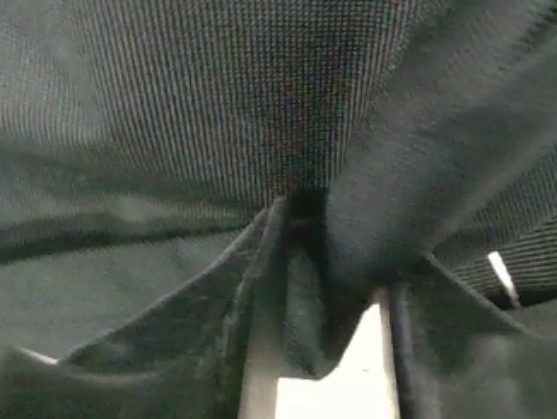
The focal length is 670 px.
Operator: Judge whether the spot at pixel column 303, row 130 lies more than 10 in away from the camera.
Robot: Nope
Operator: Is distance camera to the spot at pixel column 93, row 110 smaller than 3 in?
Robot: Nope
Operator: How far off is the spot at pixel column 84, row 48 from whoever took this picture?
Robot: 5.3 in
